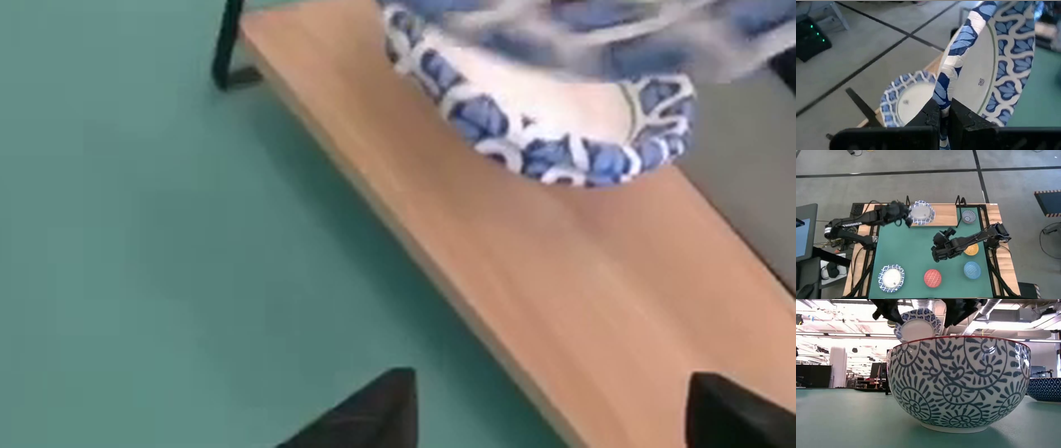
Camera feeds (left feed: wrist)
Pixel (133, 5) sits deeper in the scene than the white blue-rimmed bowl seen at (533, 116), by 7.7 centimetres.
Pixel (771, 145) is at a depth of 232.8 centimetres.
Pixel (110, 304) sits 31.9 centimetres from the camera.
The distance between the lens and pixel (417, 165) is 36.2 centimetres.
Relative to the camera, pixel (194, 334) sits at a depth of 32.6 centimetres.
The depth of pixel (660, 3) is 19.2 centimetres.
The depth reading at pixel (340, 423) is 8.5 centimetres.
